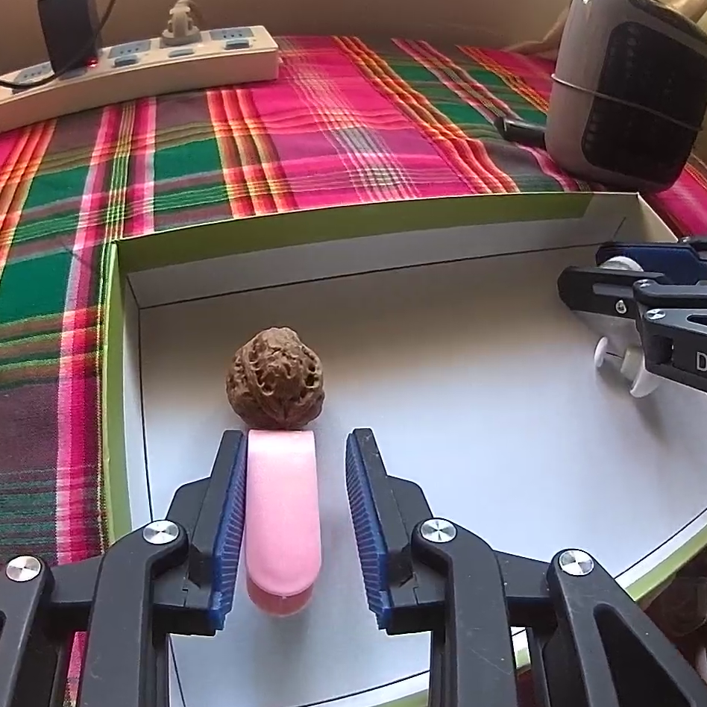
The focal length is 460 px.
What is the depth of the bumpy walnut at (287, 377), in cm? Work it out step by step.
Physical span ≈ 2.7 cm
Endpoints: (226, 381), (322, 376)
Span in pixels = sqrt((322 - 226)^2 + (381 - 376)^2) = 96 px
Depth = focal length * physical span / span in pixels = 460 * 2.7 / 96 = 12.9 cm
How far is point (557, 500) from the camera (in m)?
0.125
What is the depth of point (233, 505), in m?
0.091
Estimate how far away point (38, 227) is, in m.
0.200
